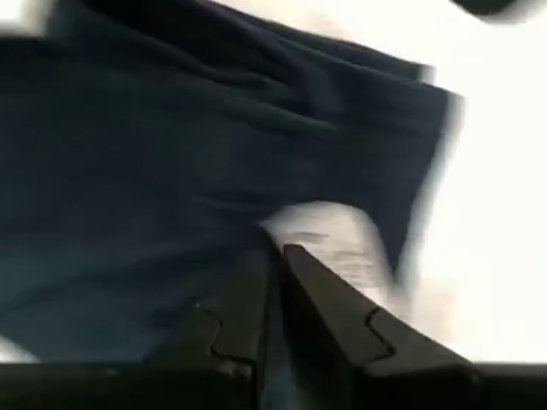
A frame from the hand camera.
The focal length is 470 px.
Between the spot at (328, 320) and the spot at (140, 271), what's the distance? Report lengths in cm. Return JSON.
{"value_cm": 16.1}

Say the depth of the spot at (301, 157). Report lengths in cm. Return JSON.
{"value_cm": 22.9}

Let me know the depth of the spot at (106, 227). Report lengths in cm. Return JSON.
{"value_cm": 21.7}

